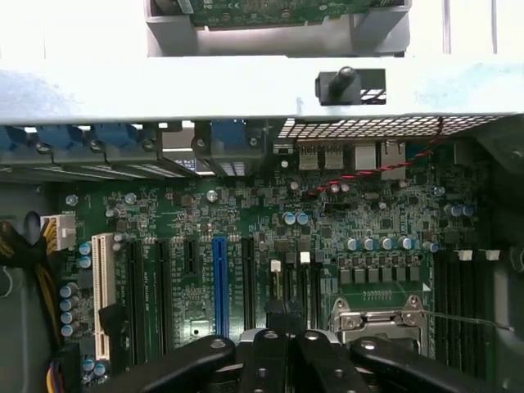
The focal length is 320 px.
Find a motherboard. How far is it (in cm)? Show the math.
Position in the image: (195, 257)
Edges: (62, 273), (469, 262)
Apparent size = sqrt((469 - 62)^2 + (273 - 262)^2) = 407 px
True size ≈ 30.1 cm
Depth = focal length * true size / apparent size = 320 * 30.1 / 407 = 23.7 cm
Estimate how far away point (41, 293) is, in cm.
21.8
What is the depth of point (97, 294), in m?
0.218
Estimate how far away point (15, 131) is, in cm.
11.4
